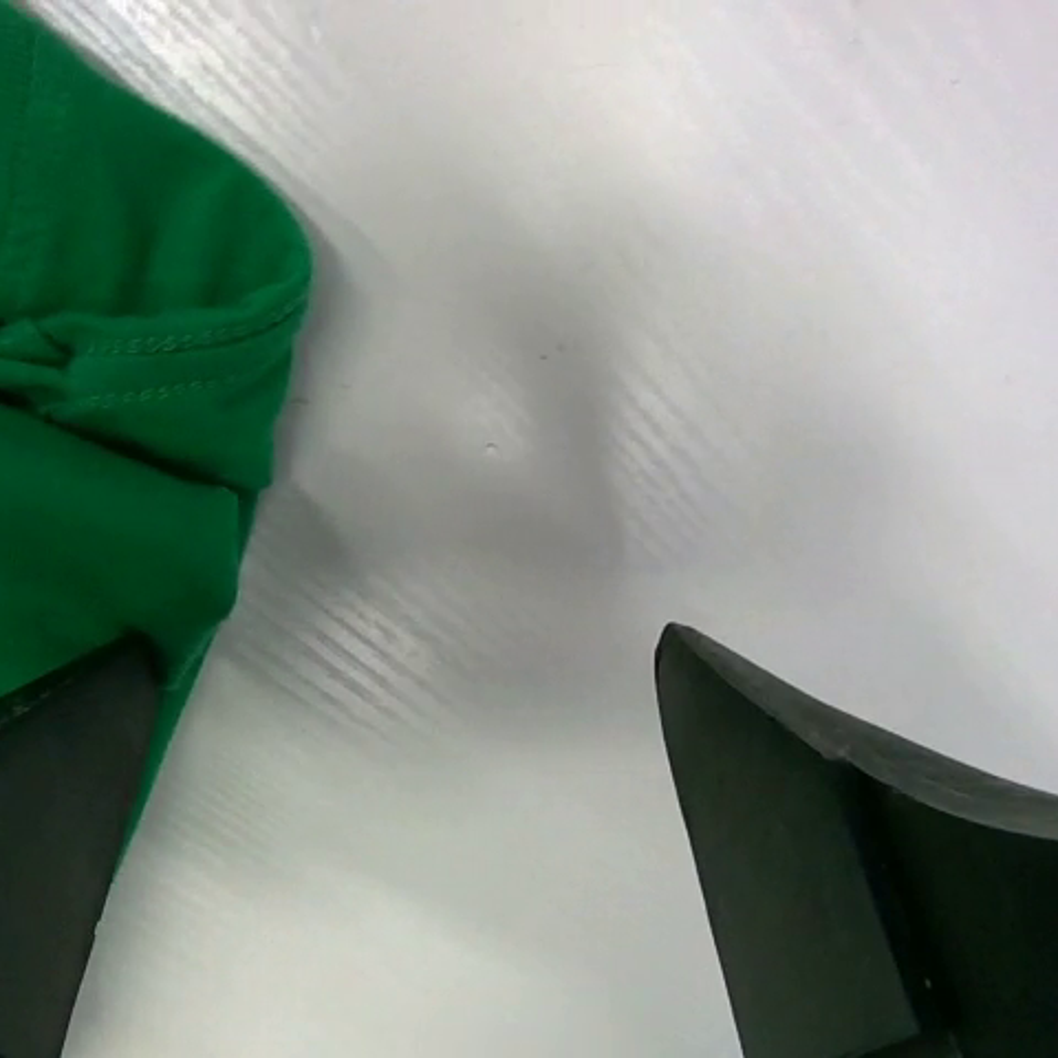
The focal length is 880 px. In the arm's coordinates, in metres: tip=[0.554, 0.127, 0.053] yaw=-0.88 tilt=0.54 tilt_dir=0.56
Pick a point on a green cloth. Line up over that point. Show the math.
Green cloth: at (18, 303)
Going straight down, the gripper lands at: (402, 607)
Error right in the image ≈ -0.056 m
Error up in the image ≈ 0.059 m
Image right, in the arm's axes = (cos(yaw), sin(yaw)) = (cos(-0.88), sin(-0.88)) = (0.637, -0.771)
Image up, in the arm's axes = (-sin(yaw), cos(yaw)) = (0.771, 0.637)
Move = error right × image right + error up × image up = -0.056 × (0.637, -0.771) + 0.059 × (0.771, 0.637) = (0.010, 0.081) m
Target = tip + move = (0.554, 0.127) + (0.010, 0.081) = (0.564, 0.208) m
Distance to move = √(0.010² + 0.081²) = 0.082 m
Already lined up (within 0.02 m)? 0.082 ≥ 0.02, so no
